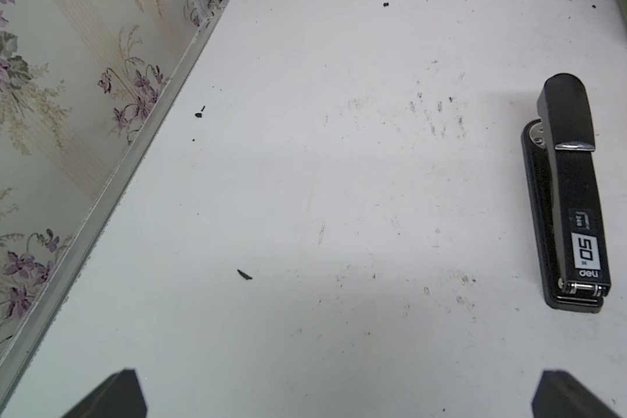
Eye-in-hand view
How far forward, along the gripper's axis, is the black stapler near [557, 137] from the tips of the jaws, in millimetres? 176 millimetres
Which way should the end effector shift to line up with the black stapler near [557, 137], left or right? Right
